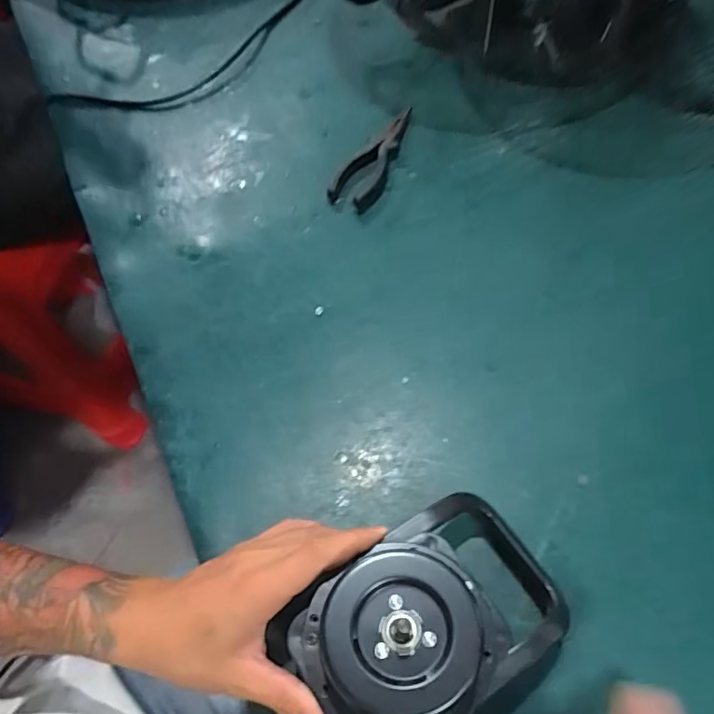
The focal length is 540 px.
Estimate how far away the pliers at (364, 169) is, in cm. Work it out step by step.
Edges: (405, 110), (336, 206)
Physical size parallel to the image plane ≈ 12.5 cm
Size in pixels = √((405 − 336)² + (206 − 110)²) = 118 px
Depth = focal length × physical size ÷ size in pixels = 540 × 12.5 ÷ 118 = 57.2 cm
